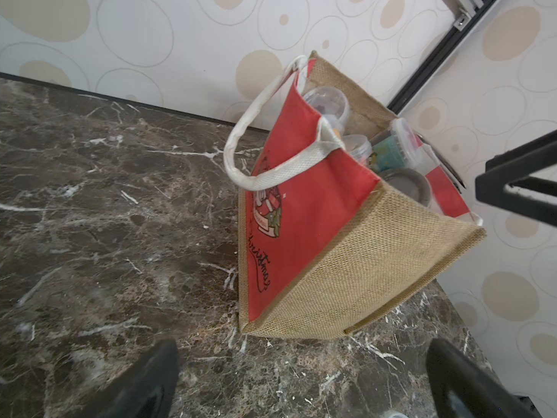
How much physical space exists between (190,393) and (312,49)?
0.593 meters

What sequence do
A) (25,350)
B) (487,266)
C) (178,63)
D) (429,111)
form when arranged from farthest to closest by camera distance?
(429,111) > (487,266) > (178,63) > (25,350)

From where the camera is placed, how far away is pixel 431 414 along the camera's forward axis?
37.9 centimetres

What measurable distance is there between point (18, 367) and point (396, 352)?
467 mm

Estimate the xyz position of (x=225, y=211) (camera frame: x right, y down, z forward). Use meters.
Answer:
(-0.083, 0.005, 0.424)

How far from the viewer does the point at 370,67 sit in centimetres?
63.0

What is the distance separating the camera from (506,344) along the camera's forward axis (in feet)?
1.785

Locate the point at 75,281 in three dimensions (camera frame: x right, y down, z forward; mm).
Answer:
(-206, 70, 283)

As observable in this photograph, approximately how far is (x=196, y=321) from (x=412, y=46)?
738 millimetres

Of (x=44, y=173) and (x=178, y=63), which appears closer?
(x=44, y=173)

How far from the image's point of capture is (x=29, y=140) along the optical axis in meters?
0.348

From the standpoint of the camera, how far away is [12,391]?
0.730 ft

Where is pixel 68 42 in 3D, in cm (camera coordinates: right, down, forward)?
(-31.0, -23.2, 41.2)

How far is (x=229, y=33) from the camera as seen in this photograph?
474 mm

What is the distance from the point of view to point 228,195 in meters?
0.449

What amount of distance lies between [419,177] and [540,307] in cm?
48.0

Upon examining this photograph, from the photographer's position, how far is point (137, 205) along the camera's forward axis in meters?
0.362

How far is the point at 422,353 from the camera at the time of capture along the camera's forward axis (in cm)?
44.2

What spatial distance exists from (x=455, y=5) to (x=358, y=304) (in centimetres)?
69.4

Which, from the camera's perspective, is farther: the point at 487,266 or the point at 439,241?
the point at 487,266

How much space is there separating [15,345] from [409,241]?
35.0cm

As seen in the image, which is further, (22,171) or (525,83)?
(525,83)

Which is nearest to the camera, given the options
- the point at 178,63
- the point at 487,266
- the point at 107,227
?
the point at 107,227
